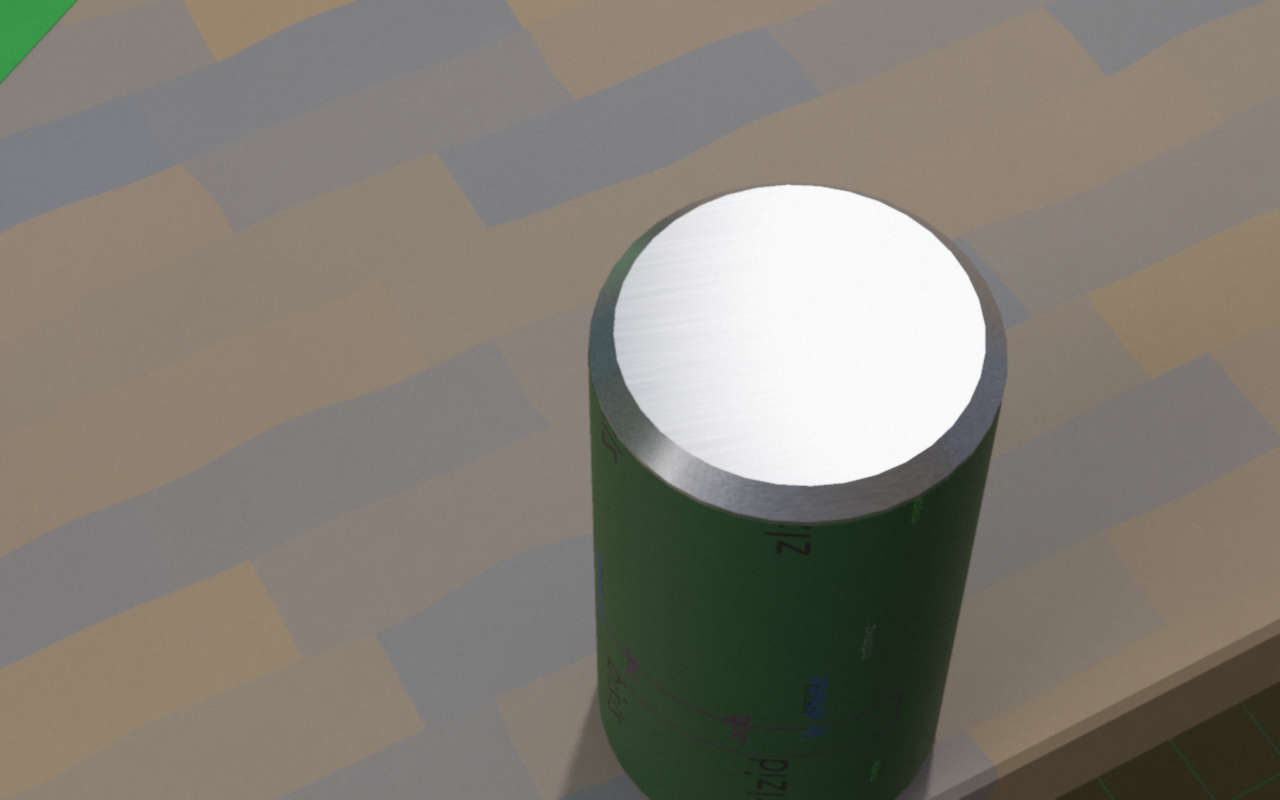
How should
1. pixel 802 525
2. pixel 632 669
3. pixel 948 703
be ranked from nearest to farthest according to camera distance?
pixel 802 525, pixel 632 669, pixel 948 703

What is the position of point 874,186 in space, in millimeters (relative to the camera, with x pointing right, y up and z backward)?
(52, 48, -581)

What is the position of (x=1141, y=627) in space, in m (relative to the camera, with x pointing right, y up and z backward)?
(0.099, -0.045, -0.517)

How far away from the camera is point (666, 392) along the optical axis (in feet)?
1.31

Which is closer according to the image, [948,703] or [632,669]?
[632,669]

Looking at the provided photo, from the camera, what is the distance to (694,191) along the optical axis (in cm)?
58.0

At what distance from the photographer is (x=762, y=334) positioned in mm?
407

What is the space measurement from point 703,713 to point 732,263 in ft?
0.27

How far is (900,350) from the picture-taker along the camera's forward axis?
405 millimetres

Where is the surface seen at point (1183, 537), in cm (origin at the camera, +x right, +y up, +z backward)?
(11.0, -2.8, -52.9)

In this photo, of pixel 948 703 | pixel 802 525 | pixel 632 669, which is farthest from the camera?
pixel 948 703

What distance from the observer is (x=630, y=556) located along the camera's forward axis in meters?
0.43

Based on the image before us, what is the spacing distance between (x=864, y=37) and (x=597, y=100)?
0.213 feet

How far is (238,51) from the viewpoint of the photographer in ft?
1.98

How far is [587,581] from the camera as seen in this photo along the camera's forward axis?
52.3 cm

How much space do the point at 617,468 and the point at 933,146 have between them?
20.3cm

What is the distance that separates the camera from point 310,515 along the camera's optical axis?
53.2 centimetres

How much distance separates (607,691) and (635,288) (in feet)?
0.33

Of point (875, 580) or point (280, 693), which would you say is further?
point (280, 693)

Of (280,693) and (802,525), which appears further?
(280,693)

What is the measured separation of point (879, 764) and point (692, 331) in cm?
10.5

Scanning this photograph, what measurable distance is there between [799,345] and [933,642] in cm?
6.9

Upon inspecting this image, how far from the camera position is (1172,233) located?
574 mm
